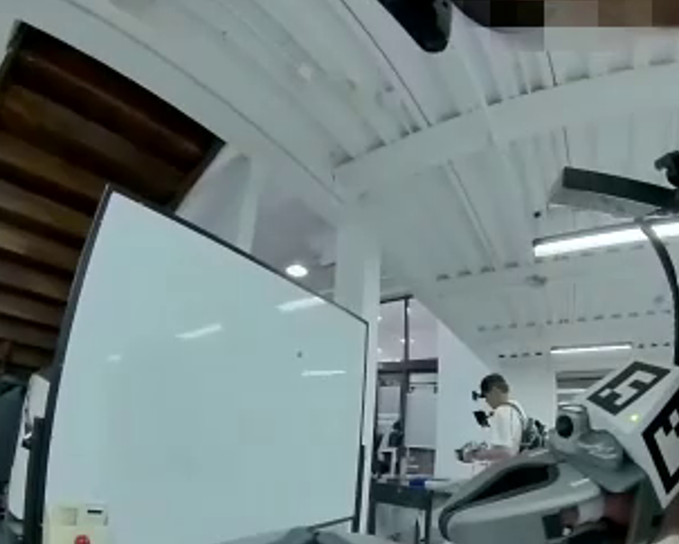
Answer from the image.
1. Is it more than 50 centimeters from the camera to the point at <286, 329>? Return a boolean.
true
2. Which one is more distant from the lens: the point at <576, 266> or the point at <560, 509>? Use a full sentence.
Between the point at <576, 266> and the point at <560, 509>, the greater distance from the camera belongs to the point at <576, 266>.
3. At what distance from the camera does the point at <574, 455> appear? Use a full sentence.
In this image, the depth of the point at <574, 455> is roughly 19.0 centimeters.
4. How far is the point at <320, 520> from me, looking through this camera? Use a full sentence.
The camera is separated from the point at <320, 520> by 101.3 centimeters.
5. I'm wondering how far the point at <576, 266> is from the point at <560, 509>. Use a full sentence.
The segment joining the point at <560, 509> and the point at <576, 266> has a length of 351.4 centimeters.
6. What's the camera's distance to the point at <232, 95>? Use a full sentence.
The point at <232, 95> lies at roughly 164.9 centimeters from the camera.
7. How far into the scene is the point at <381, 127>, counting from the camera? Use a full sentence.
The point at <381, 127> has a depth from the camera of 206.2 centimeters.
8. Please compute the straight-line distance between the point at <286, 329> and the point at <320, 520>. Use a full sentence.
The direct distance between the point at <286, 329> and the point at <320, 520> works out to 72.7 centimeters.
